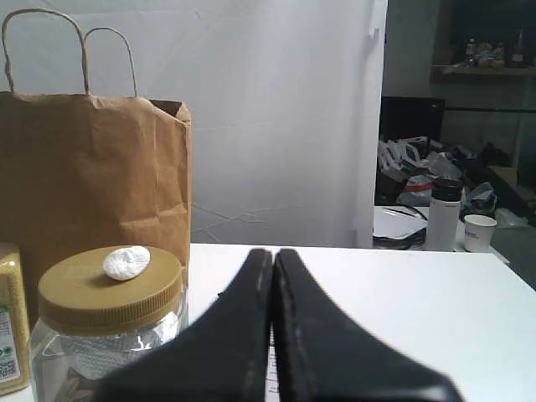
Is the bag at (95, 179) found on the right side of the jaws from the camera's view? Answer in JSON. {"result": false}
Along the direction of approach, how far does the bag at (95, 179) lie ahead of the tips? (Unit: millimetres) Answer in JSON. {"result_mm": 300}
